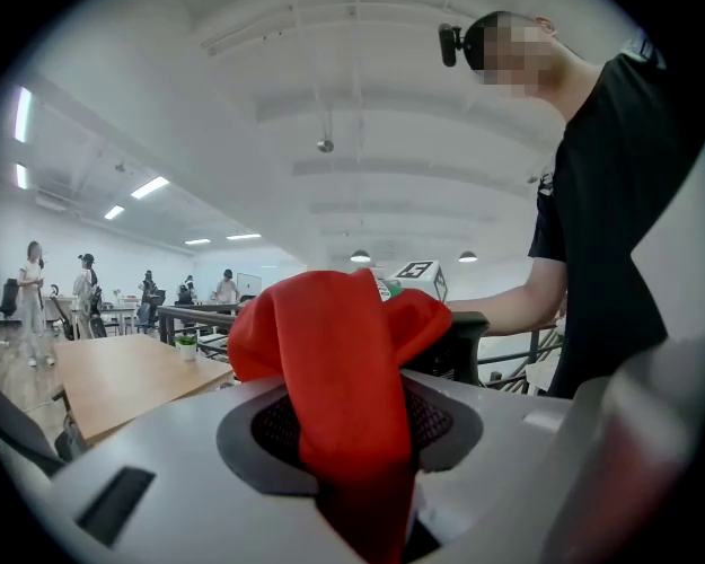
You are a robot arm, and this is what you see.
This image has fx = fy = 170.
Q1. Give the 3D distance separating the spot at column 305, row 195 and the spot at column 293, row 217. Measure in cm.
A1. 60.6 cm.

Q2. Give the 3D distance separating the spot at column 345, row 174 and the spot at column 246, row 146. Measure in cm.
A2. 201.5 cm.

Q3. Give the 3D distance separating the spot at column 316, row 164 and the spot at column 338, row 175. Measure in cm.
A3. 54.6 cm.

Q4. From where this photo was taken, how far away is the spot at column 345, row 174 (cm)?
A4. 326.2 cm.

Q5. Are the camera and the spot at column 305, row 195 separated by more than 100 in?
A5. Yes.

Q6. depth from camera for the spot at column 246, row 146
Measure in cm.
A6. 182.4 cm.

